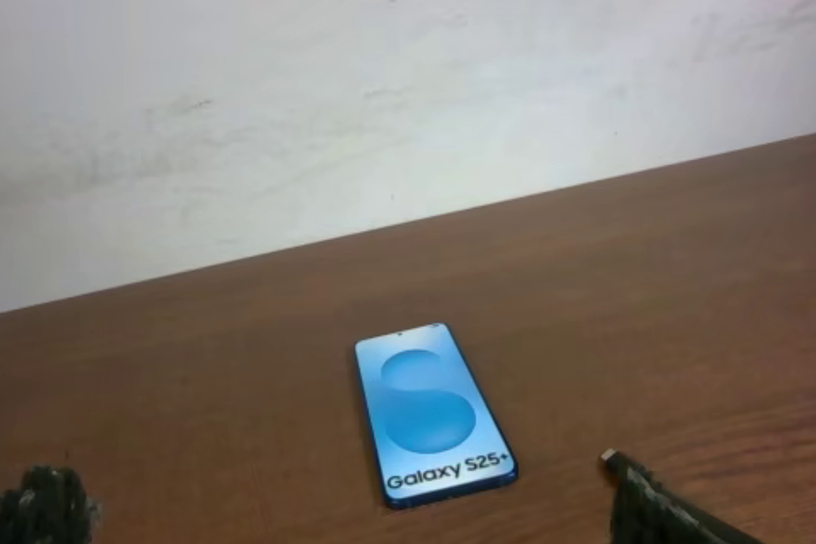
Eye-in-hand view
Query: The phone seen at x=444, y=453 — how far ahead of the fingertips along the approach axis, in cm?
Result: 17.6
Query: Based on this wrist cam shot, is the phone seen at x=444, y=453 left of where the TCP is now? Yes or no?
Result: no
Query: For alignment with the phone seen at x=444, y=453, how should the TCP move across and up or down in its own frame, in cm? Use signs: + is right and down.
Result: (4.9, 14.2)
